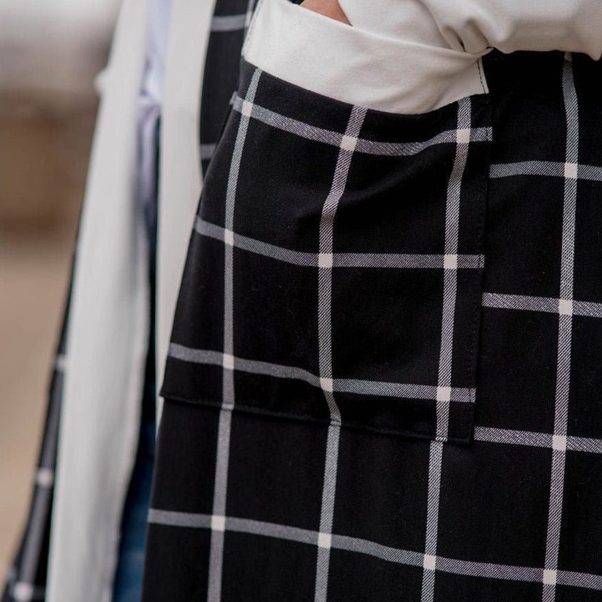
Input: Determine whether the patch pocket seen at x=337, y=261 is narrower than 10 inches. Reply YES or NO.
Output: YES
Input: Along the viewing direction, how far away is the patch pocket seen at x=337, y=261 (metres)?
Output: 0.530 metres
